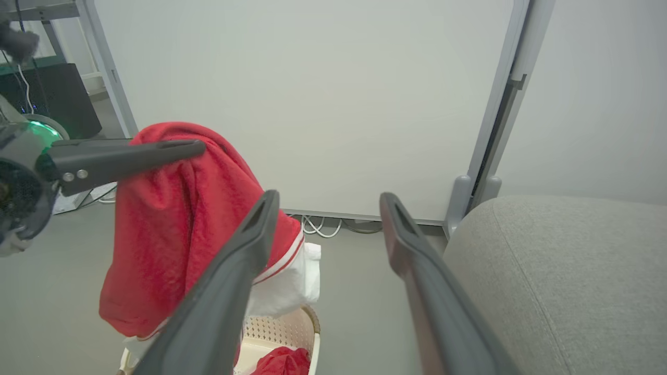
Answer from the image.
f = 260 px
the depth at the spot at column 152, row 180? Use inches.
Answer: The spot at column 152, row 180 sits about 6.2 in away.
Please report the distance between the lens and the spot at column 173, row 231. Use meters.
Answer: I'd estimate 0.167 m.
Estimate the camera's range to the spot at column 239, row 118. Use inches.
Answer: Somewhere near 26.9 in.
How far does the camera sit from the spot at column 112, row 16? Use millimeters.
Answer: Estimated at 590 mm.
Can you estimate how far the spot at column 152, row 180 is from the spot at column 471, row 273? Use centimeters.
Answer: approx 40.2 cm
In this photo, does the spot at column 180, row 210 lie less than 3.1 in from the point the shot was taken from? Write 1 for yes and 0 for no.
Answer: 0
